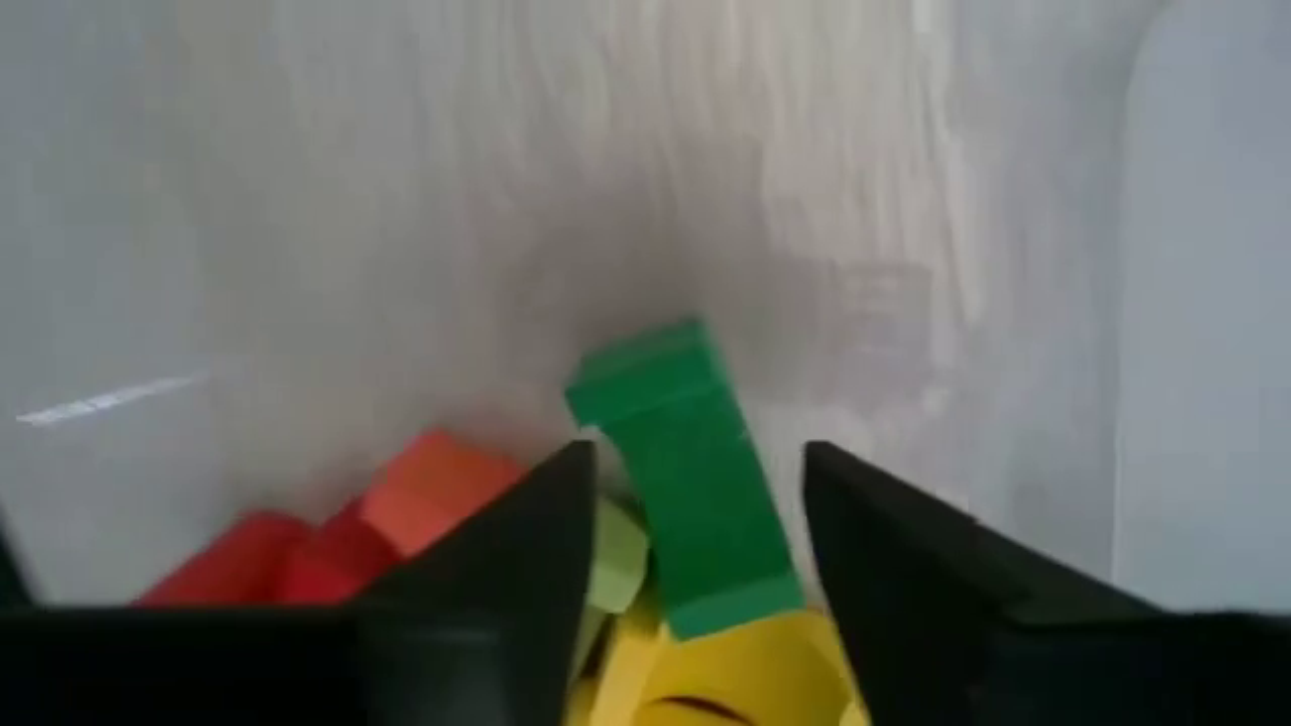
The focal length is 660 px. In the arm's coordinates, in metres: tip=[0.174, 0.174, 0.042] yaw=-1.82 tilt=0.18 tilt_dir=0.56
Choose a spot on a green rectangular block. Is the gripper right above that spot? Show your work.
Green rectangular block: at (684, 480)
Where the gripper would land: (712, 438)
Gap right in the image ~ -0.005 m
Gap up in the image ~ -0.009 m
Image right, in the arm's axes = (cos(yaw), sin(yaw)) = (cos(-1.82), sin(-1.82)) = (-0.247, -0.969)
Image up, in the arm's axes = (-sin(yaw), cos(yaw)) = (0.969, -0.247)
Move = gap right * image right + gap up * image up = -0.005 * (-0.247, -0.969) + (-0.009) * (0.969, -0.247) = (-0.007, 0.007) m
Target = tip + move = (0.174, 0.174) + (-0.007, 0.007) = (0.167, 0.181) m
Length of the move = sqrt((-0.007)**2 + 0.007**2) = 0.010 m
Lined up (within 0.02 m)? 0.010 < 0.02, so yes
